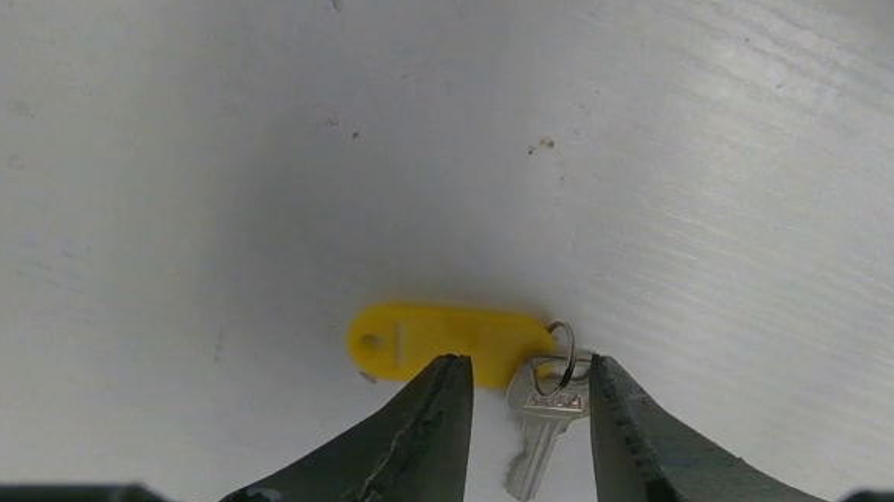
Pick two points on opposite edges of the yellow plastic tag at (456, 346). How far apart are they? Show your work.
Real span ~ 4.7 cm
Edges: (349, 338), (547, 353)
Span in the image = sqrt((547 - 349)**2 + (353 - 338)**2) = 199 px
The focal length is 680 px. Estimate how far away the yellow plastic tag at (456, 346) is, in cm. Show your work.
Depth = focal length * real span / span in the image = 680 * 4.7 / 199 = 16.1 cm
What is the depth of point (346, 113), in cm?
13.2
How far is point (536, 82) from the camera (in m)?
0.129
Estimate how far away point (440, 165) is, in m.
0.138
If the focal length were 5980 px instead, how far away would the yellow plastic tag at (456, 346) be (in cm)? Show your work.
Depth = focal length * real span / span in the image = 5980 * 4.7 / 199 = 141.2 cm
